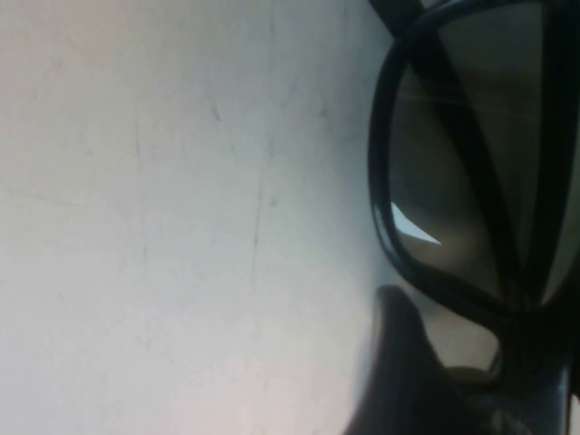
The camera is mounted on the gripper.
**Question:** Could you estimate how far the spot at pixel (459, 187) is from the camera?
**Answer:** 0.123 m.

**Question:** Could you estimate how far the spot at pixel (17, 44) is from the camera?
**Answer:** 0.116 m.

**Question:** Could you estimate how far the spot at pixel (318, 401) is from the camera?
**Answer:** 0.141 m.

